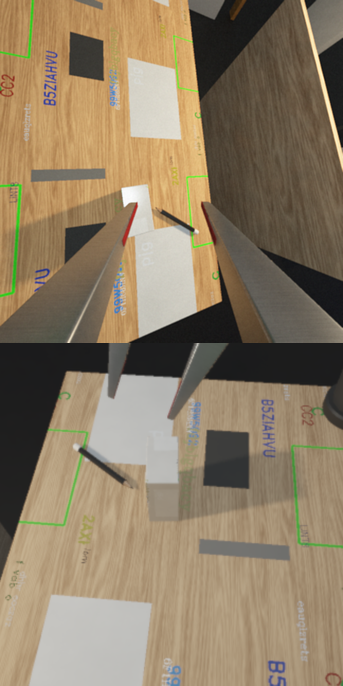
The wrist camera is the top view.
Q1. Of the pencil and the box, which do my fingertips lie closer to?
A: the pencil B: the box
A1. B: the box

